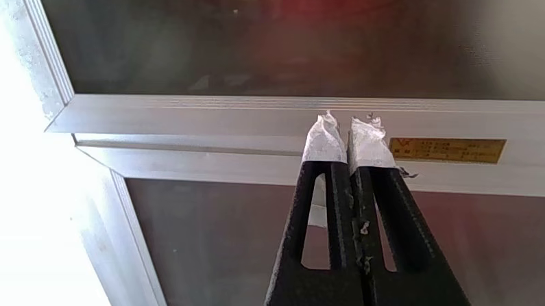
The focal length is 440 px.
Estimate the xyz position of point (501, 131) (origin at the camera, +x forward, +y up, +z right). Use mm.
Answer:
(300, 16, 162)

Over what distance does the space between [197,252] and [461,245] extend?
25.2cm

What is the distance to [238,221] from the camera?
0.403m

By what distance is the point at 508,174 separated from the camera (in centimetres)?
31.9

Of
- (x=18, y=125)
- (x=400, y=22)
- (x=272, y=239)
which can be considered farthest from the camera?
(x=18, y=125)

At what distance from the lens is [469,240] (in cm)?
38.1

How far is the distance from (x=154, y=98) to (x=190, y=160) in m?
0.055

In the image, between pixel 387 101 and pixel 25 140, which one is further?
pixel 25 140

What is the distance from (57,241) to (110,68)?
0.586m

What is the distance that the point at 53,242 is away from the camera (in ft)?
2.676

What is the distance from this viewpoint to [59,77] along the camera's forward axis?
349mm

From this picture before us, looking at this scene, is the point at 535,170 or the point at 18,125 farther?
the point at 18,125

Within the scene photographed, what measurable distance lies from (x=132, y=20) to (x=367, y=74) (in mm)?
167

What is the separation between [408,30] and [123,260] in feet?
1.195

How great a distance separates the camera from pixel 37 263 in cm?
86.6

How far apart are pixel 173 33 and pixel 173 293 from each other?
31.1 centimetres

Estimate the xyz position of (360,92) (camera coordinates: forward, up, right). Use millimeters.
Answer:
(318, 44, 64)

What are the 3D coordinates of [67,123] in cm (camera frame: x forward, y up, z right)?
(35.4, 2.3, -15.8)

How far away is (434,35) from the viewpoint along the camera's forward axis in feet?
0.922

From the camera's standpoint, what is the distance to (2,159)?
0.690 m

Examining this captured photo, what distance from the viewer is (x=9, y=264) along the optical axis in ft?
2.889

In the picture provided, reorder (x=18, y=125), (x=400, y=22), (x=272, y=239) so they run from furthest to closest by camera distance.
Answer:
(x=18, y=125), (x=272, y=239), (x=400, y=22)

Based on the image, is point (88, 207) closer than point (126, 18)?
No
